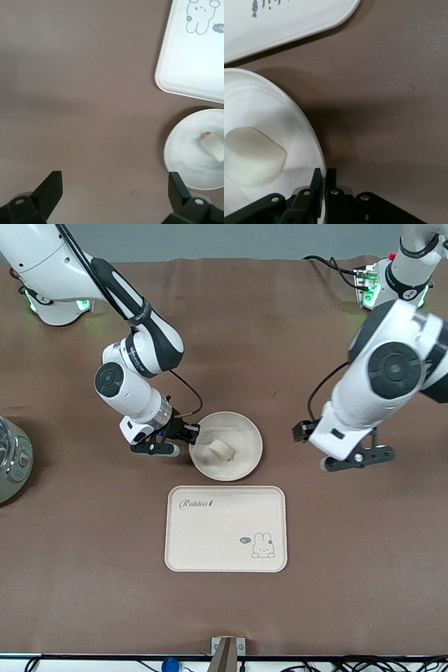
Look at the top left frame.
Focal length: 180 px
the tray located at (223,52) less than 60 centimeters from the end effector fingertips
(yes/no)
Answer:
yes
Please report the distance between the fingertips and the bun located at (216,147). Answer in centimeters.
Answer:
Distance is 30.9 centimeters.
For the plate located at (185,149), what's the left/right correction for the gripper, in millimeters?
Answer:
That's 150 millimeters to the right.
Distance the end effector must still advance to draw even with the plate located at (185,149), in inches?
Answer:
The plate located at (185,149): 10.3 inches.
